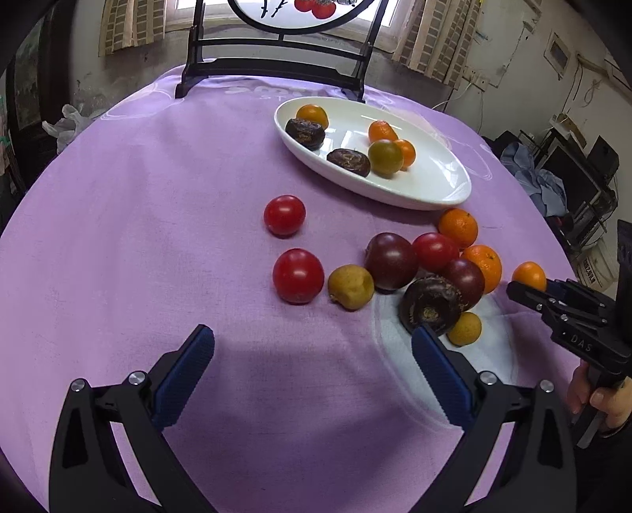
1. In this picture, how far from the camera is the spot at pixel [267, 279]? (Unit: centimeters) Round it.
That's 15 cm.
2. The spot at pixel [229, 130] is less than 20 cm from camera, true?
No
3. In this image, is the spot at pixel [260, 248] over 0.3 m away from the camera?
No
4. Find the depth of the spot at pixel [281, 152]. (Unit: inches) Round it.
9 in, roughly.
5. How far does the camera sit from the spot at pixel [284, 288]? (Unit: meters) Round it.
I'd say 0.13 m.
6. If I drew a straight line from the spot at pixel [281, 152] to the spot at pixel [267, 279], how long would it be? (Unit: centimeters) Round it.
16 cm or so.
